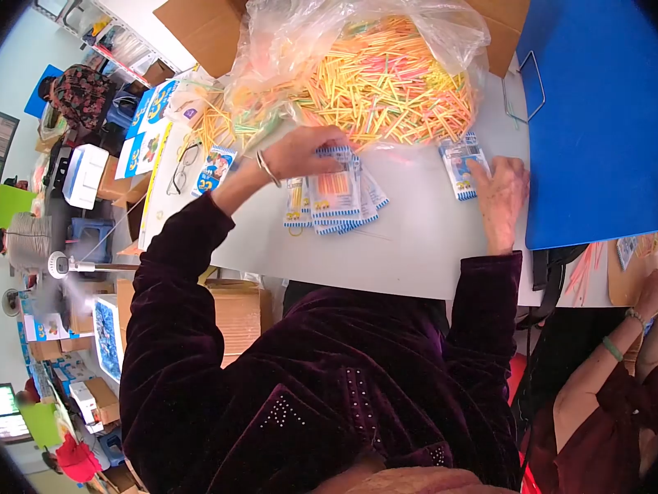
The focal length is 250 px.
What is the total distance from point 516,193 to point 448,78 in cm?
21.5

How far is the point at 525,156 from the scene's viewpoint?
314 mm

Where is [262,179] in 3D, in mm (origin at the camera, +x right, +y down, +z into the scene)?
(-77, -78, 279)

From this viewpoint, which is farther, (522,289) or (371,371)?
(522,289)

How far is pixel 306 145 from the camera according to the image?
0.284 m

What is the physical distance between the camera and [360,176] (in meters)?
0.357

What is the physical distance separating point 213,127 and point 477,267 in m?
0.553

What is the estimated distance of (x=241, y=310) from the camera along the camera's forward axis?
1.938 ft

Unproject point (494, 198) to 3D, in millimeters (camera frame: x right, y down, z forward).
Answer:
(207, -60, 264)

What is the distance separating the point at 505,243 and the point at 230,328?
59.5 centimetres

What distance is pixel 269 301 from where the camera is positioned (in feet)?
3.446

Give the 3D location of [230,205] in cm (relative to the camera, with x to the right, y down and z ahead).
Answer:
(-11.8, -5.0, 28.6)

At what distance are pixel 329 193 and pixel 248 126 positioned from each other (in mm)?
211

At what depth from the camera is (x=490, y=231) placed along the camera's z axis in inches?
10.60

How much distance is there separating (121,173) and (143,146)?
0.620 ft

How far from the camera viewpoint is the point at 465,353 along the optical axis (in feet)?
0.923

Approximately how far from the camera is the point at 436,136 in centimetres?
34.2

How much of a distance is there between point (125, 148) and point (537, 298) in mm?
1536

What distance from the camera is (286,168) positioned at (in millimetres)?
278
